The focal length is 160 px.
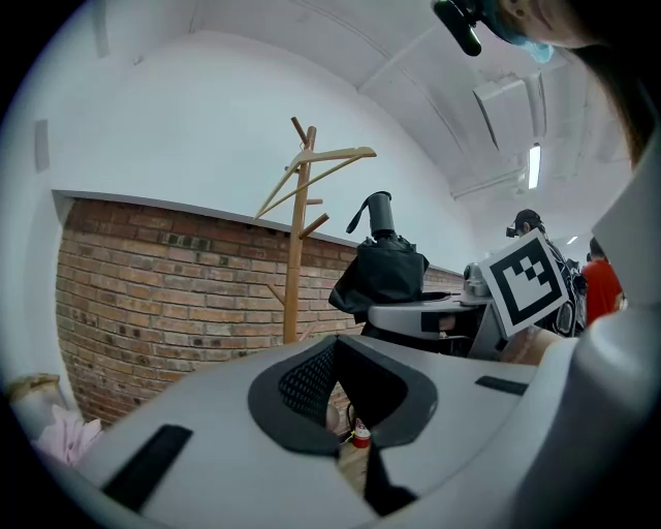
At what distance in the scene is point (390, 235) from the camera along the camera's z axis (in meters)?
0.20

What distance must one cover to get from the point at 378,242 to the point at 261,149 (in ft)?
2.38

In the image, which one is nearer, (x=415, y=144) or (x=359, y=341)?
(x=359, y=341)

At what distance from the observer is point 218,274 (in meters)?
0.57

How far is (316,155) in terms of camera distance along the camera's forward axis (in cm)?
35.6

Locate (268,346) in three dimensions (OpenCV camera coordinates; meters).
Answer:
(-0.301, 0.389, 0.643)

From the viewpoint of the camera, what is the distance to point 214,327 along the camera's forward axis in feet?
1.75

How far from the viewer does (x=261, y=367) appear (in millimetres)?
64

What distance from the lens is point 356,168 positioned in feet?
2.98

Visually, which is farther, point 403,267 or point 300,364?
point 403,267

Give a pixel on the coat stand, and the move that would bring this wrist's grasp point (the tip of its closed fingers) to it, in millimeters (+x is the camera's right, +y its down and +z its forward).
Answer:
(298, 238), offset (-93, -116, 273)

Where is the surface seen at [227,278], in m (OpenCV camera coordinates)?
(-0.450, 0.065, 0.593)

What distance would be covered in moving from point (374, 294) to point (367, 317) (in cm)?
2.9

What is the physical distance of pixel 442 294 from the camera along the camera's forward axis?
166 millimetres

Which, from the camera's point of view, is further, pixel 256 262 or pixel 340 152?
pixel 256 262

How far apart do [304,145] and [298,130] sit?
50 millimetres

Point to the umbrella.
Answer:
(380, 270)

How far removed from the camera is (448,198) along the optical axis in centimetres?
207.1

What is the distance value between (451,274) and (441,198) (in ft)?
3.75
